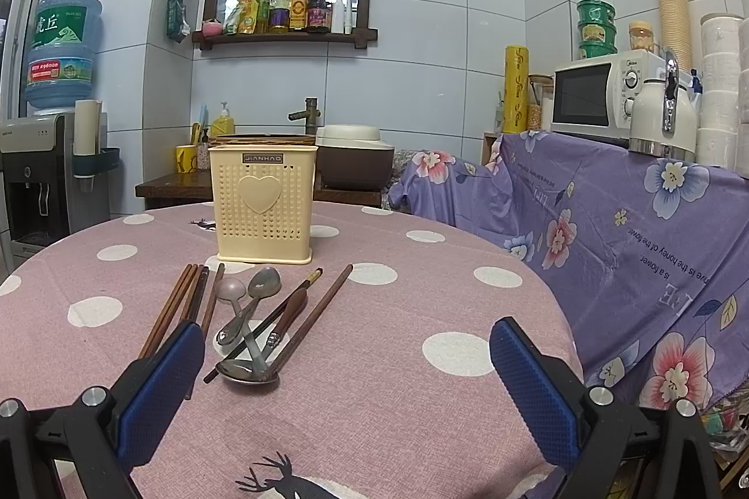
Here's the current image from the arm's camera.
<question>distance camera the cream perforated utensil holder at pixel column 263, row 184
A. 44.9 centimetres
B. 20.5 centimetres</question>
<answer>A. 44.9 centimetres</answer>
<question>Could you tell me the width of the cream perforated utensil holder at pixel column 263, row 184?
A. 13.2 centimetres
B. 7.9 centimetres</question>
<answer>A. 13.2 centimetres</answer>
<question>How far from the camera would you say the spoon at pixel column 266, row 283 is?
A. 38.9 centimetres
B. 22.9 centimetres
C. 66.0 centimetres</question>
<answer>A. 38.9 centimetres</answer>
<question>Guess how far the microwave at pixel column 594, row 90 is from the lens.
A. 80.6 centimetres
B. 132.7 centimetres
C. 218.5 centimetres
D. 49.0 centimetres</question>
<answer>A. 80.6 centimetres</answer>
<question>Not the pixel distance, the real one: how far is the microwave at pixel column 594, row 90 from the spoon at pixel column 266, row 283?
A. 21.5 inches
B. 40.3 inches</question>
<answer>B. 40.3 inches</answer>
